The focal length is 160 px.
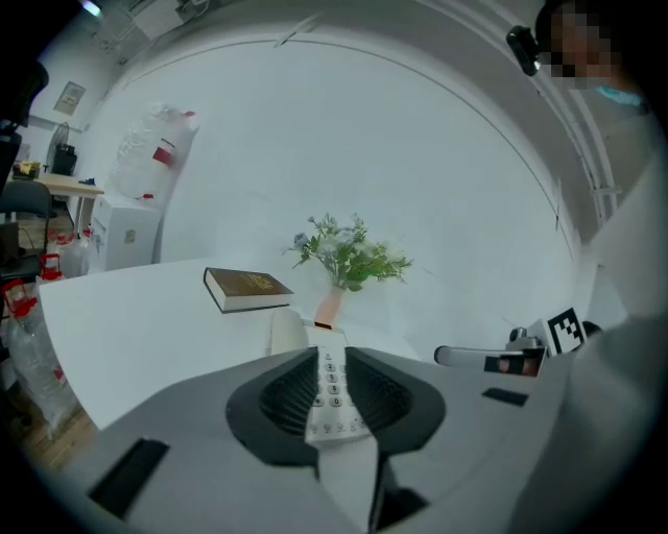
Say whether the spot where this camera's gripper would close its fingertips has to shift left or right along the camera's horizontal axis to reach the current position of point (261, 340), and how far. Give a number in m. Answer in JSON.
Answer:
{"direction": "left", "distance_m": 0.151}

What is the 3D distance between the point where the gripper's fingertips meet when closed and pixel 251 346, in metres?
0.241

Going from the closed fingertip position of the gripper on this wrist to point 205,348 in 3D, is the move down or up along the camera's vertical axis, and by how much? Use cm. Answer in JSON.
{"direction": "down", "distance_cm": 8.0}

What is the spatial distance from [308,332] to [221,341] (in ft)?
0.529

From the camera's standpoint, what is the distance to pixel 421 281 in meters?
0.596

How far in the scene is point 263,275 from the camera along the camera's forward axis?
0.502 metres

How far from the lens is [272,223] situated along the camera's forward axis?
0.566m

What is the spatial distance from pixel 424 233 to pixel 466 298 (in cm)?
39.1

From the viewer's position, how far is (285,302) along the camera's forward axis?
0.471 meters

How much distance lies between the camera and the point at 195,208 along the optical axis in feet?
1.818

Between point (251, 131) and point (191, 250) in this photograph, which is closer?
point (251, 131)

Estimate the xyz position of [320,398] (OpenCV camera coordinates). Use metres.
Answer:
(-0.015, 0.184, 0.182)

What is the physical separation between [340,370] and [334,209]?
508mm

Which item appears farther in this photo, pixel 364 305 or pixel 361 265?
pixel 364 305

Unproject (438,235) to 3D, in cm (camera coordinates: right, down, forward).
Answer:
(44.2, -13.4, 57.0)

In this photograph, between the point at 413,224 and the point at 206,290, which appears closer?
the point at 206,290

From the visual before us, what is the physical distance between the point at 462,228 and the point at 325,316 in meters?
0.682

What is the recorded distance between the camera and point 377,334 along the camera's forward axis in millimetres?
559

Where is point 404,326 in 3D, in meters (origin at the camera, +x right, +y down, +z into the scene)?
(0.315, 0.258, 0.623)

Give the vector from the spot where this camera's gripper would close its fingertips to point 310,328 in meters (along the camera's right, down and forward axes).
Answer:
(-0.049, 0.064, 0.183)

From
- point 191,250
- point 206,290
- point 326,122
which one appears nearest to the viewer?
point 206,290

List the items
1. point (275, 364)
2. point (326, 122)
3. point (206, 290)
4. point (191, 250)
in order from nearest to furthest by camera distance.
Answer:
point (275, 364), point (206, 290), point (326, 122), point (191, 250)

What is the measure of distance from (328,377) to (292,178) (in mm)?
624

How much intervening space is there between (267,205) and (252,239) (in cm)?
14.3

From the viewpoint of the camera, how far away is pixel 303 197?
1.821 ft

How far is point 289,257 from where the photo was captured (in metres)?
0.581

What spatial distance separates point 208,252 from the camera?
0.579 metres
